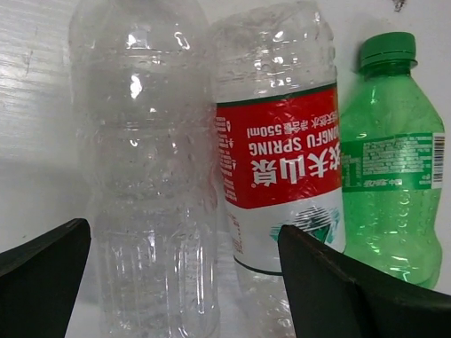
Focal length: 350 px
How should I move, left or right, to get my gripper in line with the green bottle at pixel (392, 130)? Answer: Right
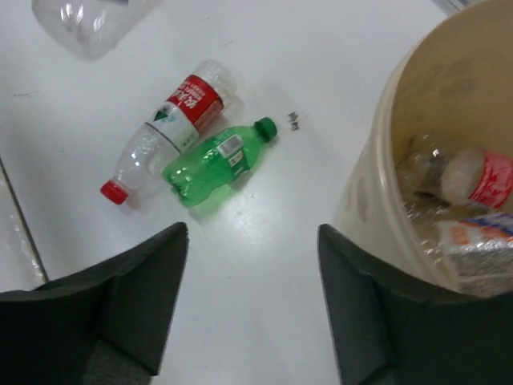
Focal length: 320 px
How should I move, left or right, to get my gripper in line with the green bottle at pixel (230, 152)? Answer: Left
